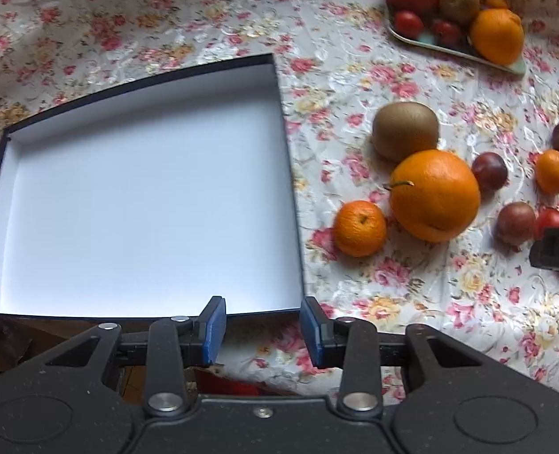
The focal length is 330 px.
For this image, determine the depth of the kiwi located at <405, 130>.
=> ~9.2 inches
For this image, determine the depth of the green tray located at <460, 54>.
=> ~11.5 inches
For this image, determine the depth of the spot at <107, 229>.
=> ~10.5 inches
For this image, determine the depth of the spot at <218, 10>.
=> ~14.0 inches
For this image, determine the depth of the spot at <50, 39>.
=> ~11.5 inches
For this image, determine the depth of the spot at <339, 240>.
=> ~9.0 inches
